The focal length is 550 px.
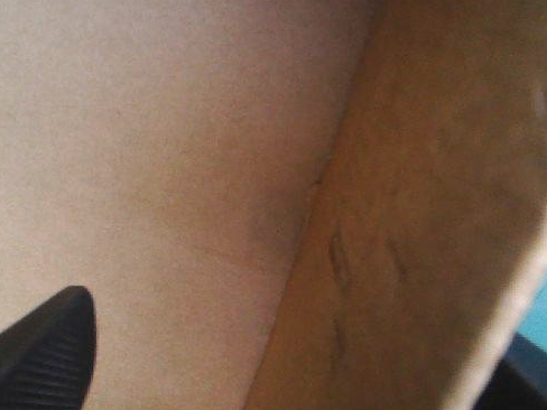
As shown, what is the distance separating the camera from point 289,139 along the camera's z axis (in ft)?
0.52

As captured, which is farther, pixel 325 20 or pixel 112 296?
pixel 112 296

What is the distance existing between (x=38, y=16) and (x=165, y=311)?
0.10 m

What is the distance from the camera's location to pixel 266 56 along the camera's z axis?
14.9cm

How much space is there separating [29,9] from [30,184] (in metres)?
0.05

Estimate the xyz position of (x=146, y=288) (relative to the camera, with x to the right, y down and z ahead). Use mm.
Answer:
(-40, 26, 176)

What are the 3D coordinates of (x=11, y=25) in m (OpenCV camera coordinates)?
(-0.072, -0.050, 0.150)

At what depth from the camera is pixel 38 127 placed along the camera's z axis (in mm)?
159

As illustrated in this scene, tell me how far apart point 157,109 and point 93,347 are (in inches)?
2.66

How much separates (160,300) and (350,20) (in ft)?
0.33

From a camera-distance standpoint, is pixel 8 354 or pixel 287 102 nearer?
pixel 8 354

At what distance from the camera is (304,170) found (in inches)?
6.29

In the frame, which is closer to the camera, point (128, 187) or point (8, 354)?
point (8, 354)

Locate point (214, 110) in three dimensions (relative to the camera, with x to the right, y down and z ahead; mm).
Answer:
(-17, -27, 155)

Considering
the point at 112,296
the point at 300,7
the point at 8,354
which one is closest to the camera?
the point at 8,354

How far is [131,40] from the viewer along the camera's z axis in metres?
0.15

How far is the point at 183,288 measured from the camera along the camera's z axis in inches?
6.88

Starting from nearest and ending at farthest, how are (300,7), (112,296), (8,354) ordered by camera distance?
(8,354), (300,7), (112,296)

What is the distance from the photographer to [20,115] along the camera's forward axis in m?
0.16

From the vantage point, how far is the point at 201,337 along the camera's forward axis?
0.592 feet

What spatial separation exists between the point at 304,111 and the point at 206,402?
0.340ft

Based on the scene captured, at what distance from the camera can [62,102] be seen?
157 millimetres
